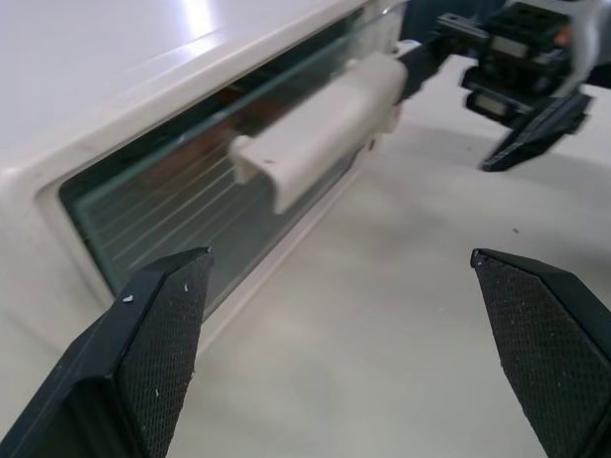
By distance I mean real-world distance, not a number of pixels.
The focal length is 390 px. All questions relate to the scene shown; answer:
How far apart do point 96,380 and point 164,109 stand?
117 millimetres

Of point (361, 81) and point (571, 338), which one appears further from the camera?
point (361, 81)

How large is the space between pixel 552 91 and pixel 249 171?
179 millimetres

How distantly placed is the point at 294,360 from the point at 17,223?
0.19 m

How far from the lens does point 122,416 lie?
0.198 ft

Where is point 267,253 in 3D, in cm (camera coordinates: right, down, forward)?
(-2.9, 1.9, 29.9)

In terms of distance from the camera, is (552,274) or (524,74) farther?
(524,74)

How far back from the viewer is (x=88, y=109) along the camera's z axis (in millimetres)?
139

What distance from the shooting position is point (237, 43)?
179 millimetres

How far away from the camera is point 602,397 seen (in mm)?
59

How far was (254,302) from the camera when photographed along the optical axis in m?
0.30

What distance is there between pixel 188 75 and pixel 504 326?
0.14m

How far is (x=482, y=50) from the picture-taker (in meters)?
0.23

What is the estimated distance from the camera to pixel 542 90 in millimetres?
223

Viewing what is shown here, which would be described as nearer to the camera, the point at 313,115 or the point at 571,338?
the point at 571,338

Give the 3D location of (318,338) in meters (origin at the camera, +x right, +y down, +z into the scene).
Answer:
(0.009, 0.079, 0.281)

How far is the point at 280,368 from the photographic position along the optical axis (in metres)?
0.27
